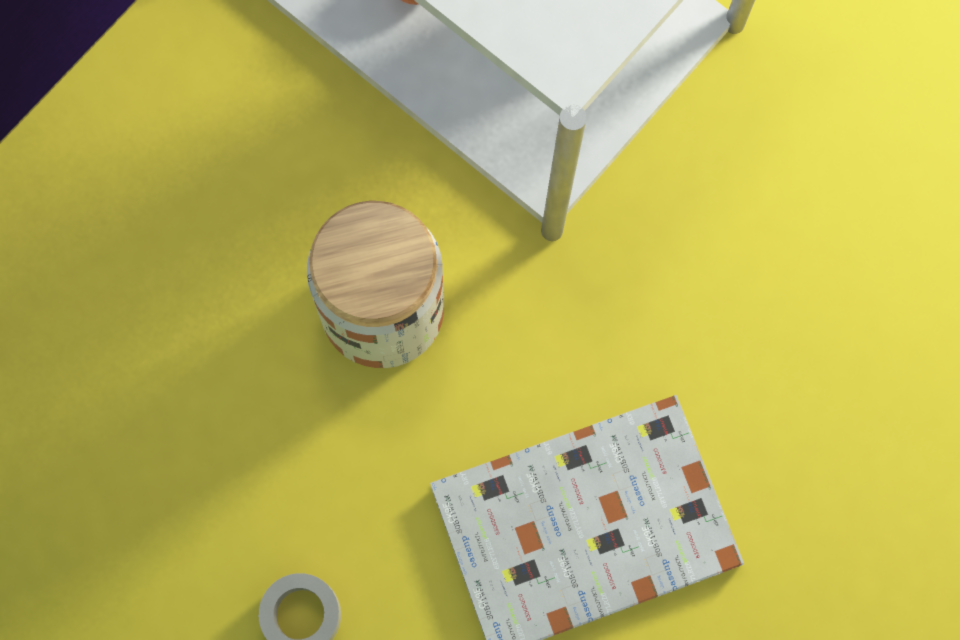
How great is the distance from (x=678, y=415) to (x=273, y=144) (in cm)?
33.3

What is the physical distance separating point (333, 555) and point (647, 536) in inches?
7.96

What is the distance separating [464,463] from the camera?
3.341 feet

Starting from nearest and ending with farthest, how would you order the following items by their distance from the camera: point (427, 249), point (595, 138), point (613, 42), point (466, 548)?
point (613, 42)
point (427, 249)
point (466, 548)
point (595, 138)

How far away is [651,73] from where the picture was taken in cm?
107.4

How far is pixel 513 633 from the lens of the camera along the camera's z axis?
3.211 feet

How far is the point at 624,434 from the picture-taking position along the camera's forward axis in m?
1.01

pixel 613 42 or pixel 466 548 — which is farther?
pixel 466 548

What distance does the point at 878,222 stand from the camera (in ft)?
3.48

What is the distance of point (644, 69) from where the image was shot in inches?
42.32

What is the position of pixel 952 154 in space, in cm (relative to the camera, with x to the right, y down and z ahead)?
(32.7, -11.4, 107.5)

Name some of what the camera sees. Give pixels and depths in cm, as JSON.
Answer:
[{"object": "jar", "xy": [377, 283], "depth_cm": 92.5}]

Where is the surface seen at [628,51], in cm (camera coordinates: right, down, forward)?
(8.3, -15.0, 86.7)

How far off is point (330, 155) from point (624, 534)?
0.33 meters

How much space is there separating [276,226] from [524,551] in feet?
0.91

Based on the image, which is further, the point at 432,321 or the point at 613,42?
the point at 432,321

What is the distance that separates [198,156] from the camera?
42.07 inches

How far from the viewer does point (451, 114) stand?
1.06m
